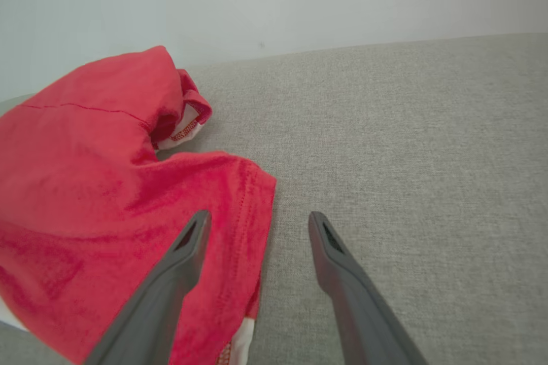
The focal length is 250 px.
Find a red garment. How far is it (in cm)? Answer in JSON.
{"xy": [66, 208], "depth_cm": 14.4}
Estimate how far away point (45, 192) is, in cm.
14.7
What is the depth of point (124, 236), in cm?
14.0
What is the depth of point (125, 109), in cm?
14.7
